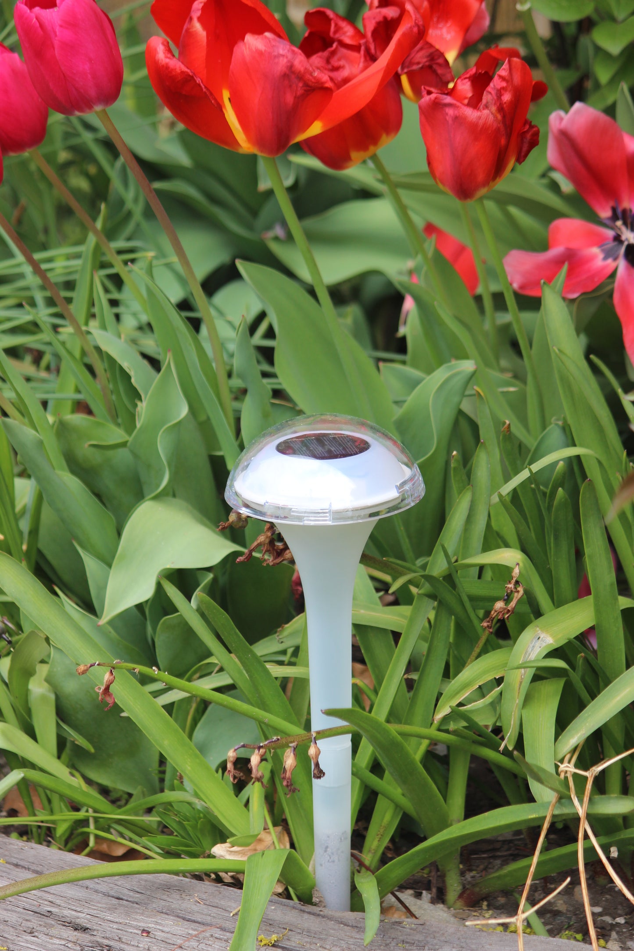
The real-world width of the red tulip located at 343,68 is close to 6 centimeters.
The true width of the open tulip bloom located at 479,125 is 7 centimeters.
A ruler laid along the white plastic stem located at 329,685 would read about 18 centimeters.
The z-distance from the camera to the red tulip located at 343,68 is 67 centimeters.
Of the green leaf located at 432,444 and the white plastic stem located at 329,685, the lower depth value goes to the white plastic stem.
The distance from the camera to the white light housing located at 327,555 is 53 centimeters.
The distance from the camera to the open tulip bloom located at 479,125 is 63 centimeters.
